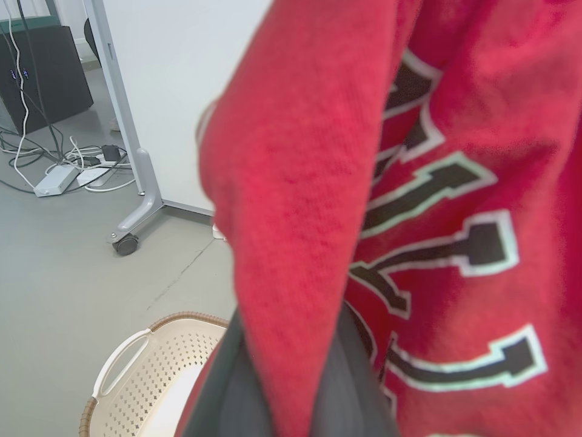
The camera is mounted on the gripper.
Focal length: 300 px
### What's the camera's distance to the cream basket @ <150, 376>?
50.0 cm

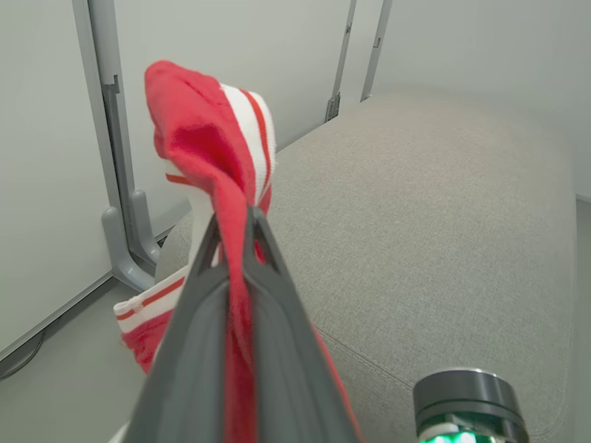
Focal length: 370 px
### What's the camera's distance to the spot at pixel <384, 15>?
131.5 cm

